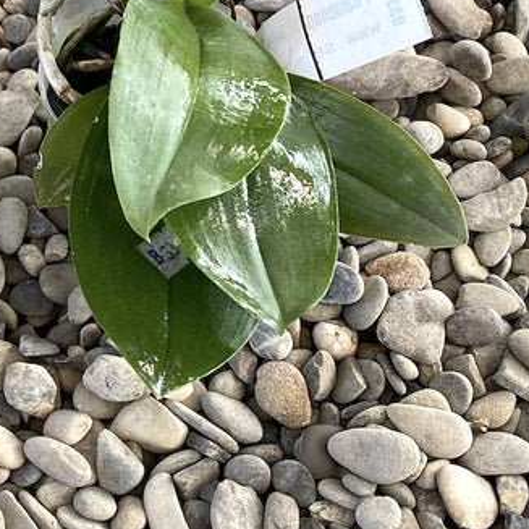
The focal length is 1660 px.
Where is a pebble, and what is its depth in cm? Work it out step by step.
Pixel: (377, 453)
Edges: (327, 444), (423, 463)
Size in pixels = √((423 - 327)² + (463 - 444)²) = 98 px
Physical size ≈ 4.4 cm
Distance from the camera = focal length × physical size / size in pixels = 1660 × 4.4 / 98 = 74.5 cm
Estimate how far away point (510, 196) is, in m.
0.826
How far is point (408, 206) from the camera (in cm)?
73.5
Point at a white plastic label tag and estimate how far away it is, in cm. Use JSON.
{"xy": [348, 21], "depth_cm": 76.5}
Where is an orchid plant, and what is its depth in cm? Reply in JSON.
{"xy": [181, 83], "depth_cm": 68.4}
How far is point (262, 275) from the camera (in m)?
0.692
